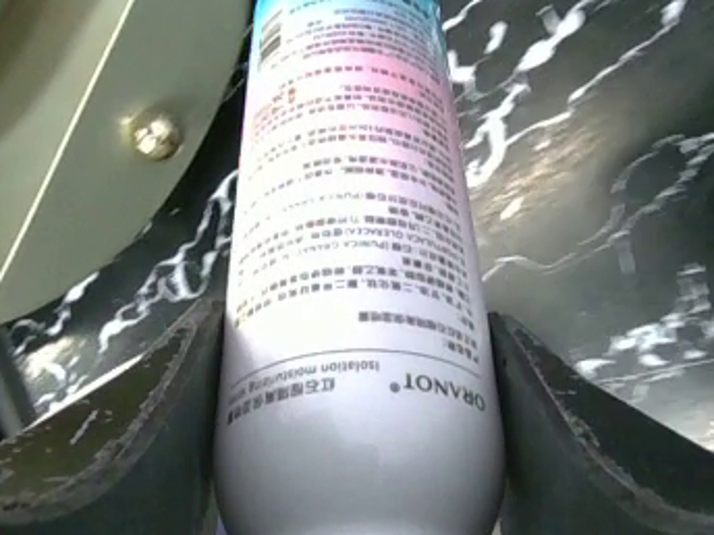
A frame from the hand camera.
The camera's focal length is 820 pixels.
Can you measure the spot at x=688, y=231 to the bottle near x=360, y=262? [mm] Leave out the unit. 202
How far is the spot at x=688, y=231 from me, looking through this camera? [mm] Leave out the unit. 286
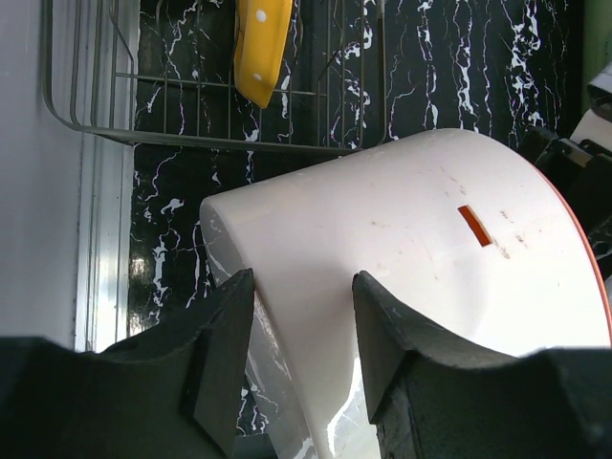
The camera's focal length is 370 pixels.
Can you measure the white tub near x=449, y=273 to the spot at x=330, y=55? [mm] Leave out the unit. 337
How far is the white tub near x=449, y=273 from me, looking through this camera? [mm] Leave out the unit. 169
